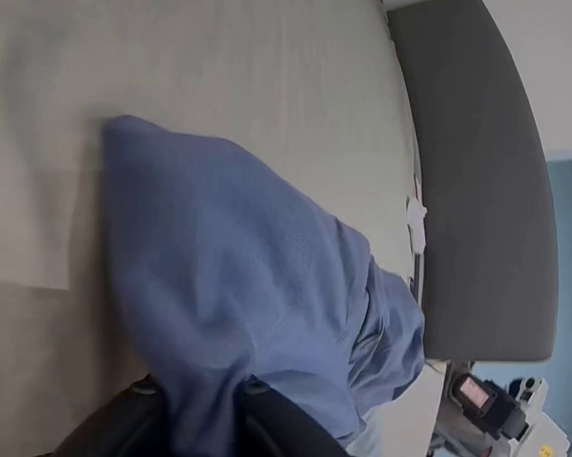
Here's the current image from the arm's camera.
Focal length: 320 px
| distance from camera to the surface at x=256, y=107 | 20.1 centimetres. |
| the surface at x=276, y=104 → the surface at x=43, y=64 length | 17.0 centimetres. |
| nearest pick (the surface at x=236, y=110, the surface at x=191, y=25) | The surface at x=191, y=25. |
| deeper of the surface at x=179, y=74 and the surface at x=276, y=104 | The surface at x=276, y=104. |
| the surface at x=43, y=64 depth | 7.9 centimetres. |
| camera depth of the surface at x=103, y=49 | 10.1 centimetres. |
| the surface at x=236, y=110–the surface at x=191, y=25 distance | 5.7 centimetres. |
